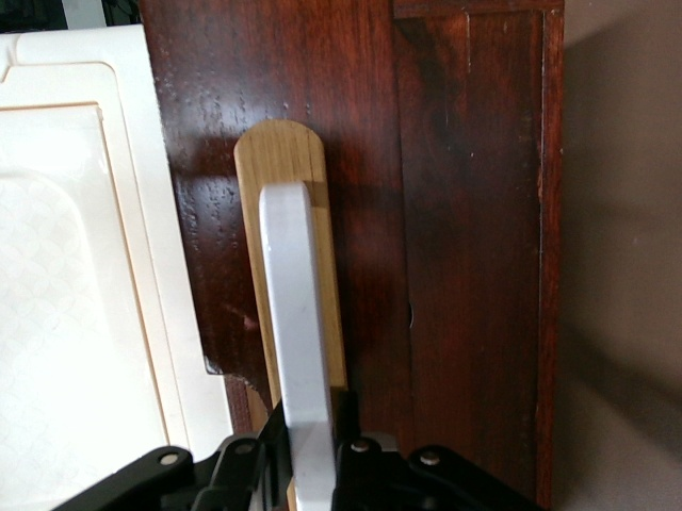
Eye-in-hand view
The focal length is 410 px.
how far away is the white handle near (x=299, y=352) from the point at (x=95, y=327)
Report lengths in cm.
It comes to 17.6 cm.
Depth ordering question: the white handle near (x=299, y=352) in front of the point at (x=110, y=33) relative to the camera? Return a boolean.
True
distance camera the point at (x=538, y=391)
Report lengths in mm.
Approximately 266 mm.
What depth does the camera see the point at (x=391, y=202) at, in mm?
Maybe 146 mm.
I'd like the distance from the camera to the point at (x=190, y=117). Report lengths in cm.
I'd say 13.9 cm.
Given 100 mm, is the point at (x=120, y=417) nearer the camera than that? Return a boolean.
False
